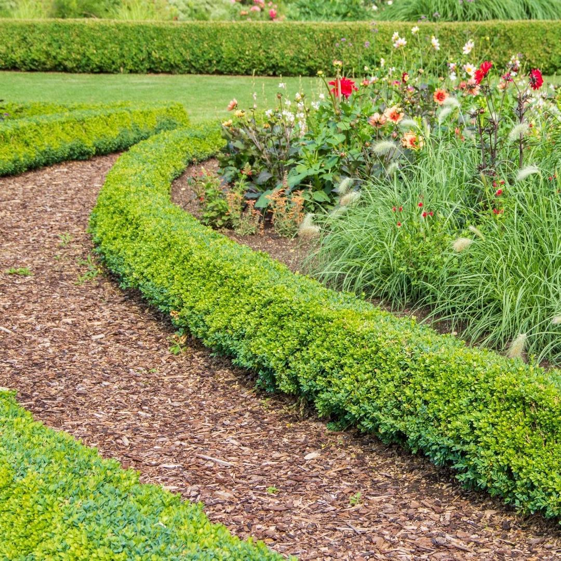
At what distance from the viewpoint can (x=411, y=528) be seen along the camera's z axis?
318 centimetres

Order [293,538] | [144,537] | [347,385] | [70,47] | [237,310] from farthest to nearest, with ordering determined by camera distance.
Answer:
[70,47]
[237,310]
[347,385]
[293,538]
[144,537]

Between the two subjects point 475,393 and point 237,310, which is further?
point 237,310

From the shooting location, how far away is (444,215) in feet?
16.9

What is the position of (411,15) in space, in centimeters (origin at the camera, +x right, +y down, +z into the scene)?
(313, -635, 1731)

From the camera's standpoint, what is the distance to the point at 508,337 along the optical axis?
14.1 feet

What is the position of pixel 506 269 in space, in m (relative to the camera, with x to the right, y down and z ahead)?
(1.40, -0.07, 4.47)

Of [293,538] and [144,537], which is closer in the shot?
[144,537]

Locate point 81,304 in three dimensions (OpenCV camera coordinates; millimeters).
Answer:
(-1564, 190, 5680)

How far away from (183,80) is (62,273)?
35.3 ft

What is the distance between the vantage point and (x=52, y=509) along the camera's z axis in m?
2.61

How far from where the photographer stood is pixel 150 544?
2424 mm

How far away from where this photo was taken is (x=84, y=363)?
4793 mm

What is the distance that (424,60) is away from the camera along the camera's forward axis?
10750 millimetres

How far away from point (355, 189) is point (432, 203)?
1.17 metres

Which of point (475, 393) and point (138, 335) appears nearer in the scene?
point (475, 393)

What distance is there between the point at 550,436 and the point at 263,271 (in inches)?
85.5

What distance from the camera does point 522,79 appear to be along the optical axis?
26.6 feet

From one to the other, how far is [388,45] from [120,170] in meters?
10.1

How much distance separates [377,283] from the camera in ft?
16.7

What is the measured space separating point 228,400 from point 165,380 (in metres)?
0.49

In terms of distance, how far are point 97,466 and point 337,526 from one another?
1087 millimetres

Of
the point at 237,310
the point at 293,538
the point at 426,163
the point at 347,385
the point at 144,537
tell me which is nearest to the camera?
the point at 144,537
